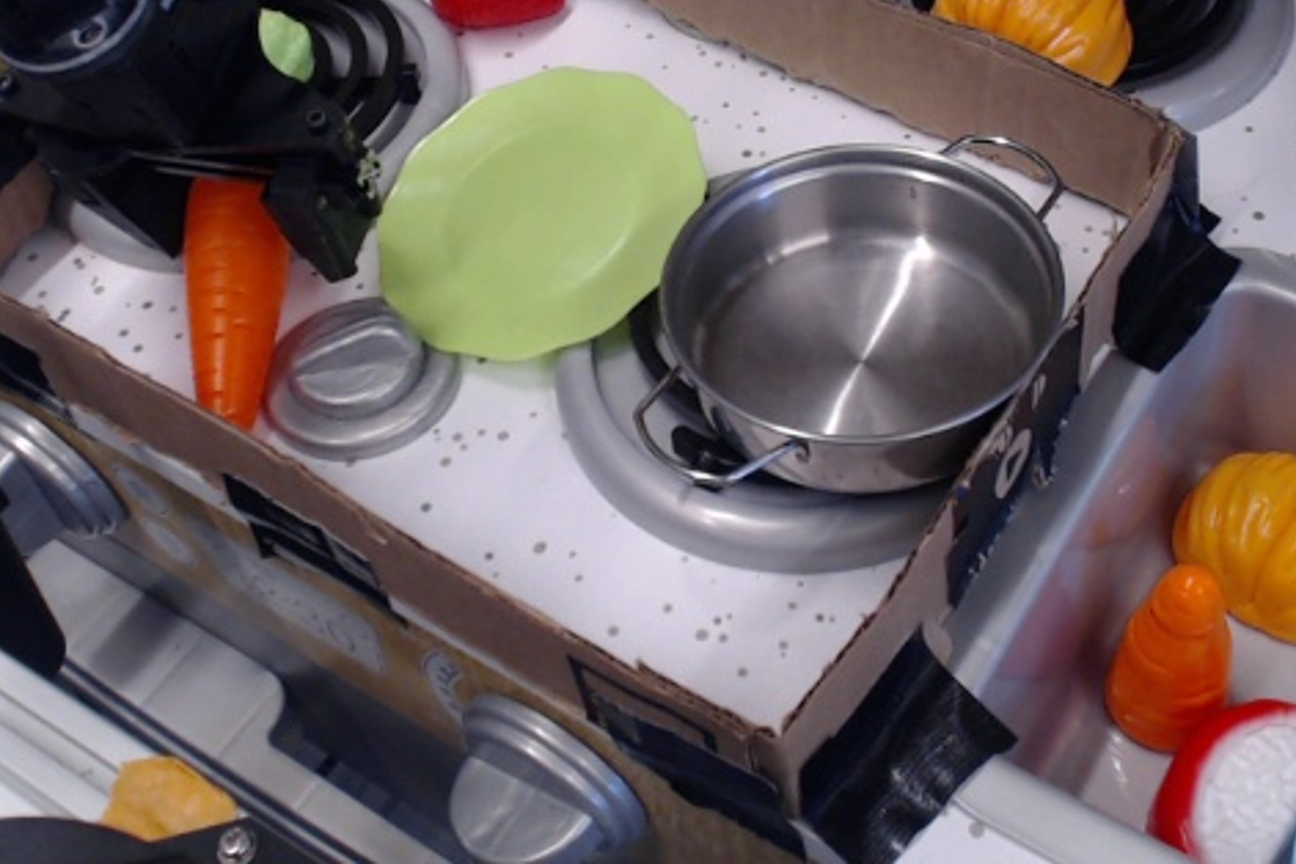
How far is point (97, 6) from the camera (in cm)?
37.8
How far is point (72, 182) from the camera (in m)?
0.443
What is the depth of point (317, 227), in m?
0.428
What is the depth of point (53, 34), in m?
0.376
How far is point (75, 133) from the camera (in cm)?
43.9
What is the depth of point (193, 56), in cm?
41.0
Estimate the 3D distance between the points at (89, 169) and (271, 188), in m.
0.054
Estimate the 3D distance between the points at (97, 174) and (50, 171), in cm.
1.2
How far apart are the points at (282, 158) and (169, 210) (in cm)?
7.3
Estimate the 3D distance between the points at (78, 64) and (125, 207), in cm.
8.9
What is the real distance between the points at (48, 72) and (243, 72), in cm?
5.5
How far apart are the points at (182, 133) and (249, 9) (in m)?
0.039
